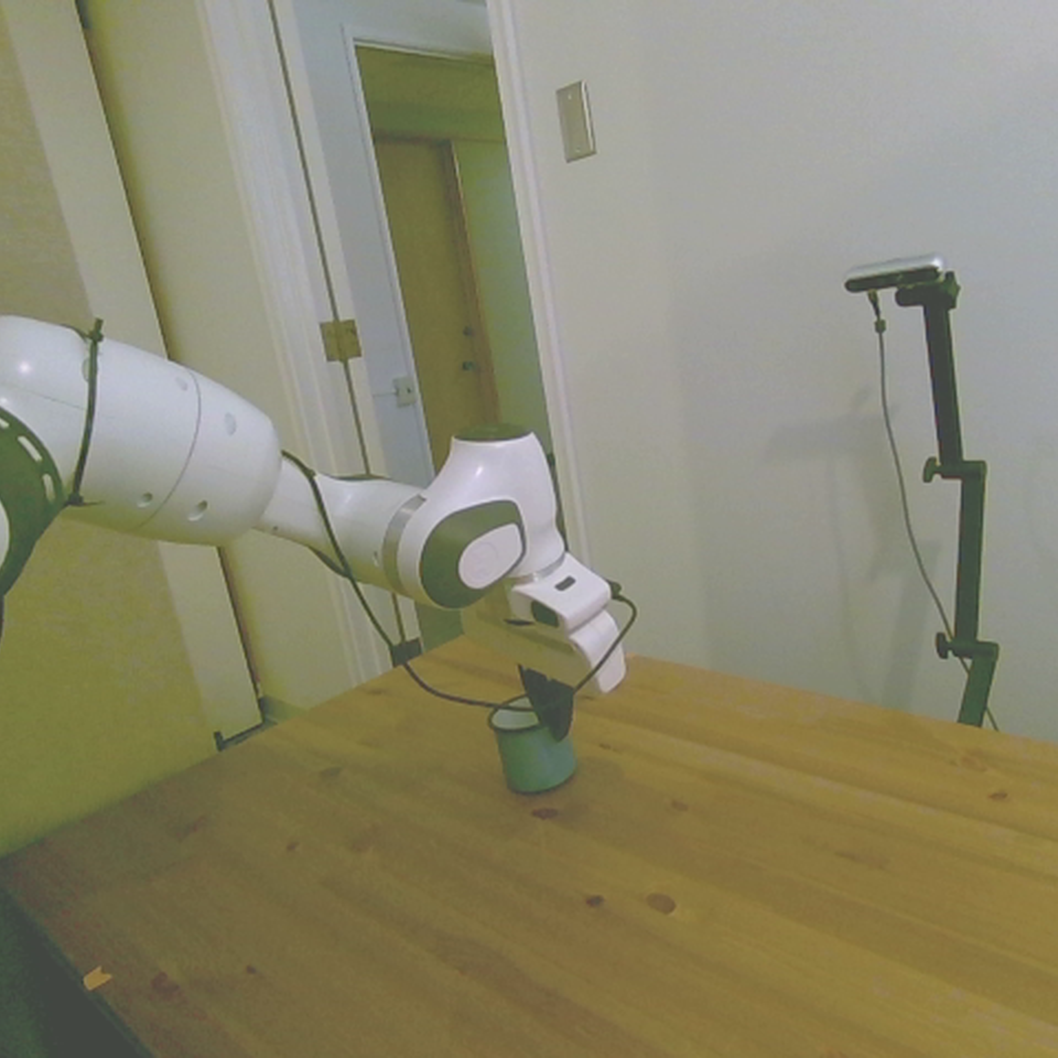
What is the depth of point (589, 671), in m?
0.804
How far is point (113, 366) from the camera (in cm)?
47.8
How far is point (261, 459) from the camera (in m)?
0.545
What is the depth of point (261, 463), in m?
0.545
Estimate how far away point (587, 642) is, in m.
0.783
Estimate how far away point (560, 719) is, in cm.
90.0
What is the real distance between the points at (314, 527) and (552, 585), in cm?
21.3
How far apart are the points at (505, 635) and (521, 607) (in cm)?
9.1
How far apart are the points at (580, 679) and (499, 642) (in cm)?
11.4
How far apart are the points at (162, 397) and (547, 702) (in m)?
0.508
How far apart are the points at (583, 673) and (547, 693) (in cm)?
8.7
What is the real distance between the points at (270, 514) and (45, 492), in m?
0.257
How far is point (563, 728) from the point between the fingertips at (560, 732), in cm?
1.7
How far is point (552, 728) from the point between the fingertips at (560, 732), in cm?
1.9
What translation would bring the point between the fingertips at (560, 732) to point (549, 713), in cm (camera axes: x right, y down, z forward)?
-1.0, -2.7, -2.6
